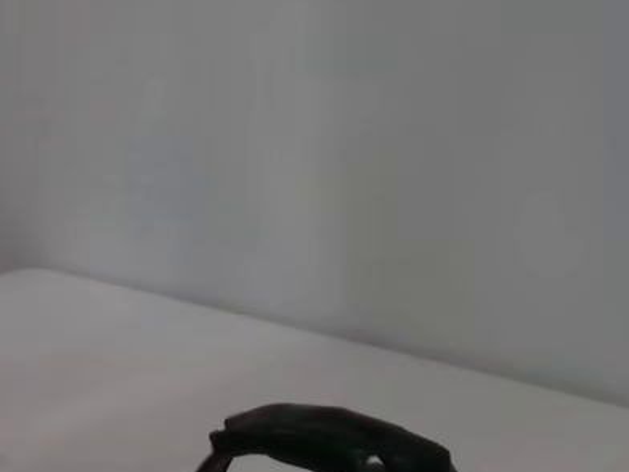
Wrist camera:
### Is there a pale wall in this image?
yes

